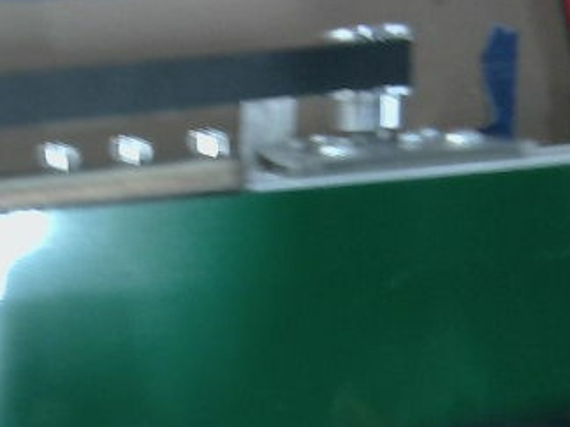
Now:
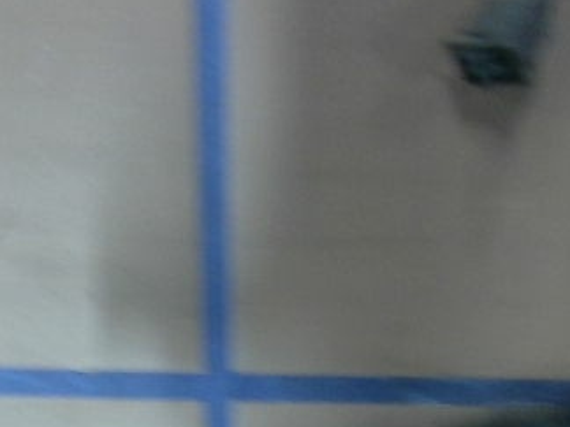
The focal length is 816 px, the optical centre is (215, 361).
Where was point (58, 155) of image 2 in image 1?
out of view
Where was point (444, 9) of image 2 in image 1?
out of view
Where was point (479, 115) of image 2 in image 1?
out of view
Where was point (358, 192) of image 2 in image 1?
out of view
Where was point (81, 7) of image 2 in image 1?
out of view
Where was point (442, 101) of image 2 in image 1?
out of view
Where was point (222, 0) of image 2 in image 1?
out of view
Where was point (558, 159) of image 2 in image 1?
out of view
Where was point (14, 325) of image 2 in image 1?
out of view
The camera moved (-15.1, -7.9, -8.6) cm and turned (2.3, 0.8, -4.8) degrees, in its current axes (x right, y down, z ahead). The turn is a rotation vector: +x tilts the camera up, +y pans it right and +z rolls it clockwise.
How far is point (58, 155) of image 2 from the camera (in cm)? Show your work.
Same point in image 1: out of view, so can't triangulate
Estimated depth: about 26.7 cm
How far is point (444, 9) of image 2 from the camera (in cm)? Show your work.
Same point in image 1: out of view, so can't triangulate
Estimated depth: about 25.7 cm
